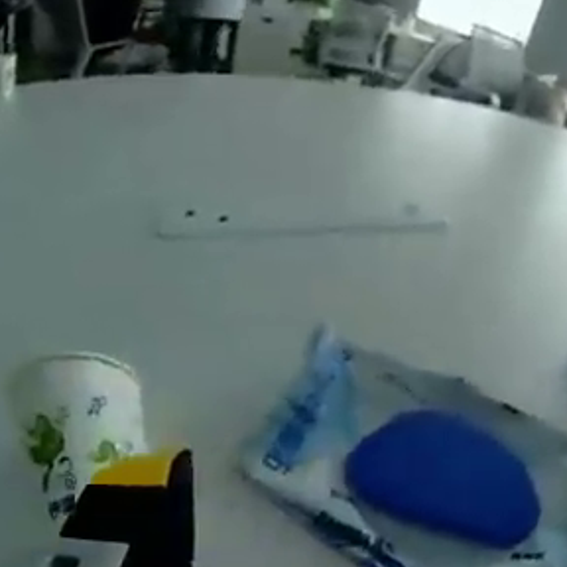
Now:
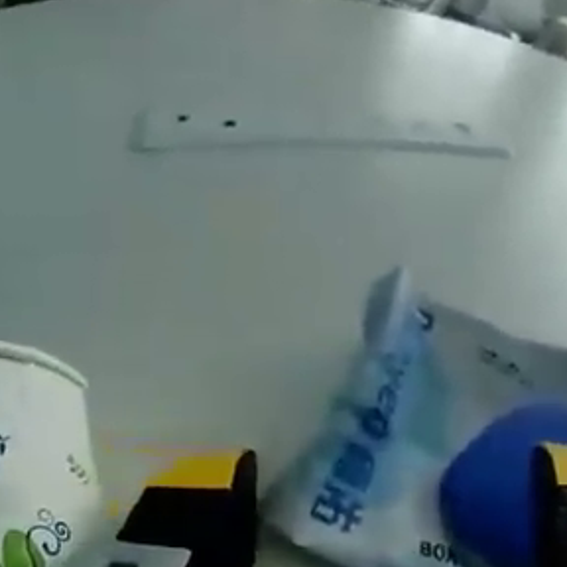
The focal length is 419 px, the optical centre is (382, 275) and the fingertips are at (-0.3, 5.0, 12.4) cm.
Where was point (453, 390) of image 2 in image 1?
[362, 398]
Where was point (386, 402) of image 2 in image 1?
[312, 403]
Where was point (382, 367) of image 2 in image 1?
[311, 381]
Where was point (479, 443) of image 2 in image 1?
[378, 433]
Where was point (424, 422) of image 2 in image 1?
[341, 415]
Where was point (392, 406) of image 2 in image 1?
[318, 404]
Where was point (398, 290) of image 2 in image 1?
[325, 338]
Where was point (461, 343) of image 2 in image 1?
[371, 370]
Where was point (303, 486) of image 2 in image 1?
[259, 445]
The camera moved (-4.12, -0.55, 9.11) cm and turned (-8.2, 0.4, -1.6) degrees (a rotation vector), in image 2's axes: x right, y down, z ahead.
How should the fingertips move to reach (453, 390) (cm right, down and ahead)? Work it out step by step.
Same point in image 1: (362, 398)
Lens distortion: small
Without the rotation = (362, 398) rotated by (8.2, -0.4, 1.6) degrees = (357, 335)
Parallax in x = 357 − 453 = -96 px
Pixels from centre = 357 − 382 = -25 px
Depth = (focal length × move right − pixels from centre × move ahead) ÷ parallax = (419 × (-4.12) − (-25) × 9.11) ÷ (-96) = (-1726.28 − (-227.75)) ÷ (-96) = -1498.53 ÷ (-96) = 15.6 cm
Right of the camera ≈ 2.8 cm
Down from the camera ≈ 4.4 cm
From the fingertips = (right, down, depth) − fingertips = (2.8, 4.4, 15.6) − (-0.3, 5.0, 12.4) = (3.1, -0.6, 3.2) cm
Is that point where the fingertips would close? no
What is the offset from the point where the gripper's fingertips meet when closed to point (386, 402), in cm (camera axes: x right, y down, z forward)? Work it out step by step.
Same point in image 1: (312, 403)
Lens distortion: too large to triangulate
Depth by eye ≈ 13.0 cm
Right of the camera ≈ 0.1 cm
Down from the camera ≈ 4.1 cm
From the fingertips = (right, down, depth) − fingertips = (0.1, 4.1, 13.0) − (-0.3, 5.0, 12.4) = (0.4, -0.9, 0.6) cm
Is that point where the fingertips would close? maybe
